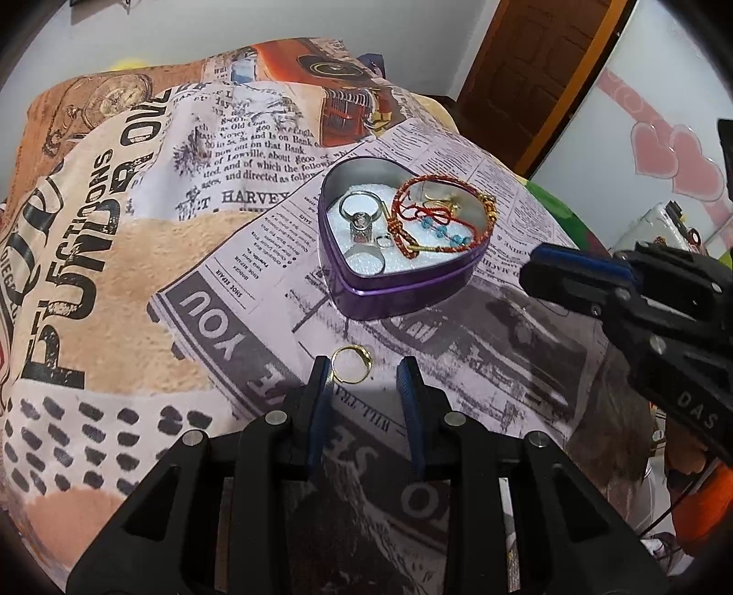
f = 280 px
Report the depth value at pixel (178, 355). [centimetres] 10.6 centimetres.
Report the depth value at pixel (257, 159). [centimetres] 17.6 centimetres.
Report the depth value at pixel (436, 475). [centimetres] 6.4 centimetres.
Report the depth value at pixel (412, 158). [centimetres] 22.1 centimetres.
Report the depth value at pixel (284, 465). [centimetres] 6.3 centimetres.
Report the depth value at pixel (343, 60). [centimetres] 45.2 centimetres.
